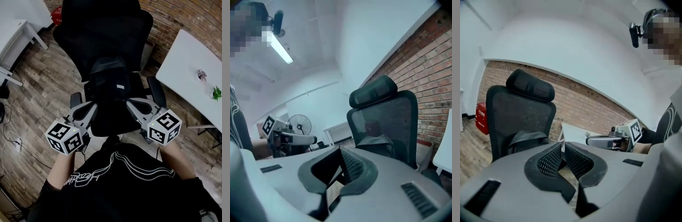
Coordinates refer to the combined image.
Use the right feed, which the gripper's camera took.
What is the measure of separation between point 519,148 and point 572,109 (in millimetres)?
889

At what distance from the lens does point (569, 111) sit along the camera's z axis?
1.04 metres

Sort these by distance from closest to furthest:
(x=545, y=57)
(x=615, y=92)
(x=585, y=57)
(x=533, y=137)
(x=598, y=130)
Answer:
1. (x=533, y=137)
2. (x=545, y=57)
3. (x=585, y=57)
4. (x=615, y=92)
5. (x=598, y=130)

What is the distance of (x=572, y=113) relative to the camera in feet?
3.44

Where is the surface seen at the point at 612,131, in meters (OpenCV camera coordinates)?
(0.158, 0.076, 0.231)

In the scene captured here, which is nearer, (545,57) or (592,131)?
(545,57)

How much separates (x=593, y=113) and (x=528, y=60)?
133.6 centimetres

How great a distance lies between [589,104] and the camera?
1094 millimetres

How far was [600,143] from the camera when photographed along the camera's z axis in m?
0.17

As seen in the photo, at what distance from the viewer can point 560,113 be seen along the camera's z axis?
1.01 m

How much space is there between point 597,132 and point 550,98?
3.683 feet

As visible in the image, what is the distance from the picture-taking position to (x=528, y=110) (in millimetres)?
395

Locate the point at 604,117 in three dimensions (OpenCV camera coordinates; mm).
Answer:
(630, 126, 1199)

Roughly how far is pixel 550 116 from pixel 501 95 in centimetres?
39.4

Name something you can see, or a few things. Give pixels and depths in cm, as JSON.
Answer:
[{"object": "chair", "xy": [520, 117], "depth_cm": 35.0}, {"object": "bag", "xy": [524, 140], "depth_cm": 23.2}]

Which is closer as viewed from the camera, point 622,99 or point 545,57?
point 545,57

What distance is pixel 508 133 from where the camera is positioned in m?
0.28

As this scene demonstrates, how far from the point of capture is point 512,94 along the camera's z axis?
296mm
